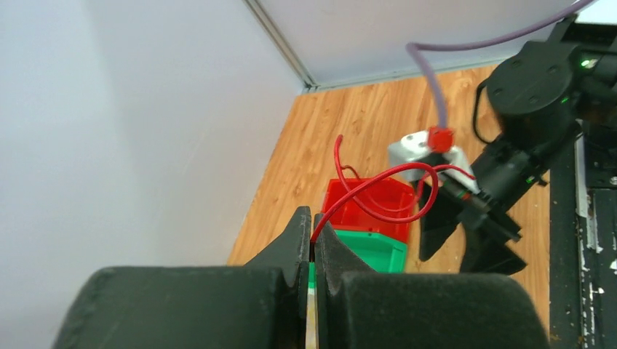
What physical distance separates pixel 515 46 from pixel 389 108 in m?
0.329

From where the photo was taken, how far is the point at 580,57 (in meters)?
0.245

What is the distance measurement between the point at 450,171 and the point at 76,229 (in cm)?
63.2

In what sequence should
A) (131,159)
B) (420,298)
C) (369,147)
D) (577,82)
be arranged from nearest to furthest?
(420,298) < (577,82) < (131,159) < (369,147)

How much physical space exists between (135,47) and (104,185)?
28.8 cm

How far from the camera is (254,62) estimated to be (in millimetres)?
918

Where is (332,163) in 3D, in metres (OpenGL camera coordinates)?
(0.050, 0.037, -0.839)

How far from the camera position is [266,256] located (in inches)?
3.54

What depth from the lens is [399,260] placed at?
58.3cm

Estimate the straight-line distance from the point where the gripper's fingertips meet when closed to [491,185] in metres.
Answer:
0.216

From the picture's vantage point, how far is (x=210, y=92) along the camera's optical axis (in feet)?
2.613

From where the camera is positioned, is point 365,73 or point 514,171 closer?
point 514,171

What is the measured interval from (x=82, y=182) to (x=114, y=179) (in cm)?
5.5

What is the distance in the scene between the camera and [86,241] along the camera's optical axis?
579 millimetres

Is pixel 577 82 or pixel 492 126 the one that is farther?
pixel 492 126

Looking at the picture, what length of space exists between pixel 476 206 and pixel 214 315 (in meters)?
0.284

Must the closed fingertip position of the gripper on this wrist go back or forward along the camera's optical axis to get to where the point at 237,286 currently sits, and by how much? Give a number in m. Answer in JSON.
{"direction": "back", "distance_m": 0.116}

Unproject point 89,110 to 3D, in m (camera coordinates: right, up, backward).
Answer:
(-0.417, 0.124, -0.578)

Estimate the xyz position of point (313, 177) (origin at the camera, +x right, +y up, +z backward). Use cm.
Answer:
(-0.2, 0.2, -85.0)

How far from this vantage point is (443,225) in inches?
14.63

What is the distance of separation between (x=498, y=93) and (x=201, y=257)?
28.96 inches

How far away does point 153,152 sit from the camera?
68.0 centimetres

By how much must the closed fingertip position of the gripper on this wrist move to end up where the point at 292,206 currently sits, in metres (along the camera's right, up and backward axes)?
(-0.058, -0.058, -0.694)

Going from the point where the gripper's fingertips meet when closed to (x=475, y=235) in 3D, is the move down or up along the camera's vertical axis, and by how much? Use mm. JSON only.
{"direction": "down", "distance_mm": 33}

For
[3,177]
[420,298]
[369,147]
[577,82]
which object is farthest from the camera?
[369,147]

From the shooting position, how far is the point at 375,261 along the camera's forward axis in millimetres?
643
